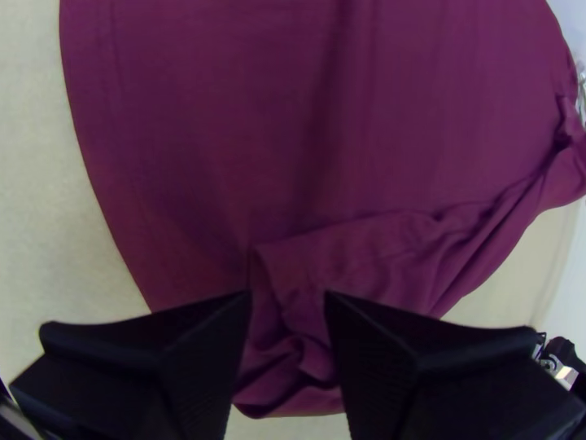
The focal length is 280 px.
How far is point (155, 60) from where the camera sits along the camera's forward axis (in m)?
0.084

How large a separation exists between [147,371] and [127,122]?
3.44 inches

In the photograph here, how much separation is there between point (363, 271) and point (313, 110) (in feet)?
0.265

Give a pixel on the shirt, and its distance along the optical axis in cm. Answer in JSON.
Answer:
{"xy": [308, 121], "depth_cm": 11.5}

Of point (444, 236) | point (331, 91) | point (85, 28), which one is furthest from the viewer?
point (444, 236)

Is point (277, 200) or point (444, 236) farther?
point (444, 236)

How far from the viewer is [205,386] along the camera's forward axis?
6.0 cm

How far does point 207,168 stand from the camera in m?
0.104

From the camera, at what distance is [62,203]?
0.083 meters

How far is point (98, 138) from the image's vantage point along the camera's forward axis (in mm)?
84

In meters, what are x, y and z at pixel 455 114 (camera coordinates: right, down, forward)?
(0.103, -0.067, 0.148)

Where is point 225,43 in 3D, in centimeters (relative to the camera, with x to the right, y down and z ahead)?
(-2.6, -6.9, 9.2)

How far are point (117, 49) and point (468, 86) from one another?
20.0cm

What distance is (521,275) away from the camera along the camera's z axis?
28.5 cm

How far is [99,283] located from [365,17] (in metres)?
0.173

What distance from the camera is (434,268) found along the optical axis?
0.147m

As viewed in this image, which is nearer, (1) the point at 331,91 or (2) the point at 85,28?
(2) the point at 85,28

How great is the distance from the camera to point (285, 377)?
128 millimetres
